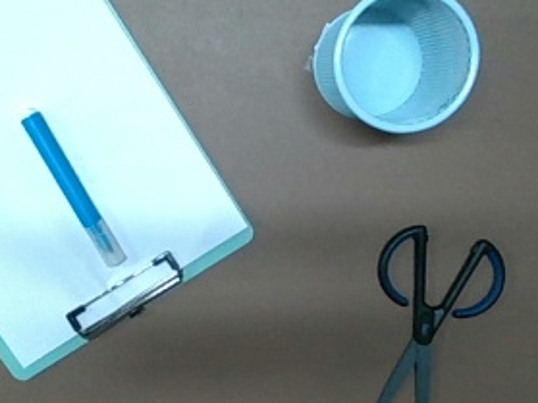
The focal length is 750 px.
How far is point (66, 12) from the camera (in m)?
0.546
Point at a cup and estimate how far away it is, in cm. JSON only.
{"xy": [394, 62], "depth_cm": 54.5}
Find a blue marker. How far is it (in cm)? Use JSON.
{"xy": [37, 130], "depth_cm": 54.3}
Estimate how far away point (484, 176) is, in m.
0.564
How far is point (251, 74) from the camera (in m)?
0.554
